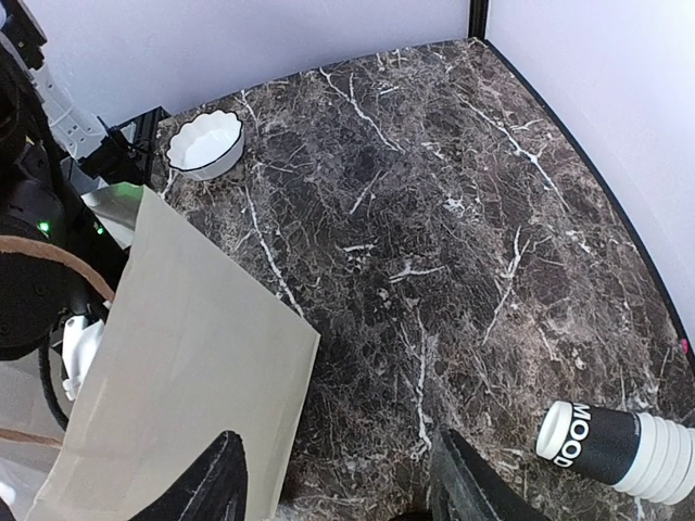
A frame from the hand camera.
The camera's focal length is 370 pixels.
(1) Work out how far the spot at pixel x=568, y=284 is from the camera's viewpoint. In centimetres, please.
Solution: 40.7 cm.
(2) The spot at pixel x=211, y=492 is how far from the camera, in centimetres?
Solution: 6.7 cm.
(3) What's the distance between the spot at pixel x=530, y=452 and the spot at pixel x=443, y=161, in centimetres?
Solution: 40.5 cm.
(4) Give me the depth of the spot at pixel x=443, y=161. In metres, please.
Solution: 0.518 m.
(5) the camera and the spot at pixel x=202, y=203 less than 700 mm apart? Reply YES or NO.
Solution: YES.
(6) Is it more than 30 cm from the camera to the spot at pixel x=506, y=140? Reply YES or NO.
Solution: YES.
